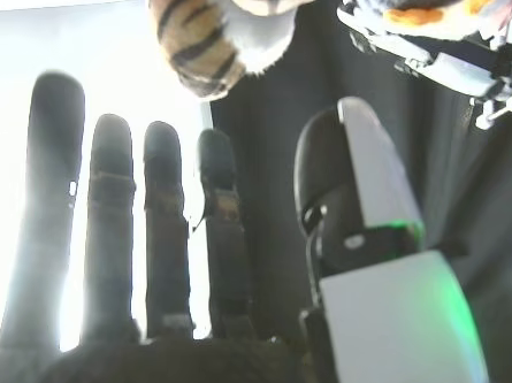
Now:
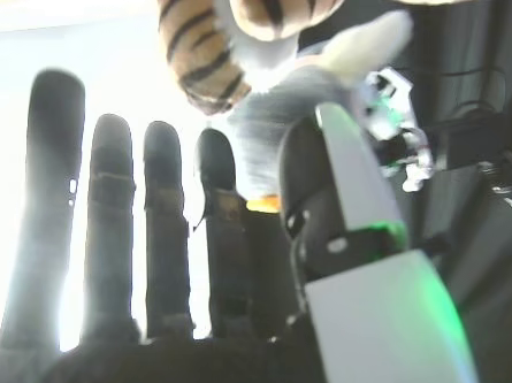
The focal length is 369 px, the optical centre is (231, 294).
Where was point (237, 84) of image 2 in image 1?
[231, 63]
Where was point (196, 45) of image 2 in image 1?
[187, 21]
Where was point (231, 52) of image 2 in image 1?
[225, 28]
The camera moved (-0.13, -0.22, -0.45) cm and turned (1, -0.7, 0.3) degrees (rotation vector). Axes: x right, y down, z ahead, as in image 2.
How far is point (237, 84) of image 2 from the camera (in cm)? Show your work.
Match in image 1: (231, 63)
Lens distortion: too large to triangulate
Estimated depth ≈ 13.2 cm
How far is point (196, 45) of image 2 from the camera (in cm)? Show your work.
Match in image 1: (187, 21)
Lens distortion: too large to triangulate
Estimated depth ≈ 12.1 cm
